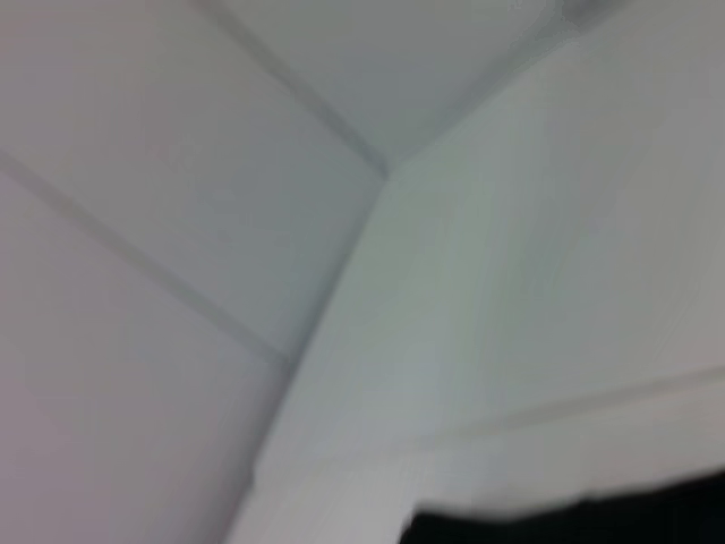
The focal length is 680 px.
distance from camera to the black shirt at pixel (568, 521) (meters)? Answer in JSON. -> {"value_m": 0.430}
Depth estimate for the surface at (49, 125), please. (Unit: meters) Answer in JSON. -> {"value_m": 0.961}
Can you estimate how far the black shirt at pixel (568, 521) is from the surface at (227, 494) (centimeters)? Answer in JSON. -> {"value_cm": 64.9}
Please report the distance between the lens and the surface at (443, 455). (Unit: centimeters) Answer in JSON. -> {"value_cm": 59.1}
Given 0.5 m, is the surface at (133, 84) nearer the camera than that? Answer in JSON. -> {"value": false}
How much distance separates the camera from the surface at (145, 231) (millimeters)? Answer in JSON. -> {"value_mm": 1003}
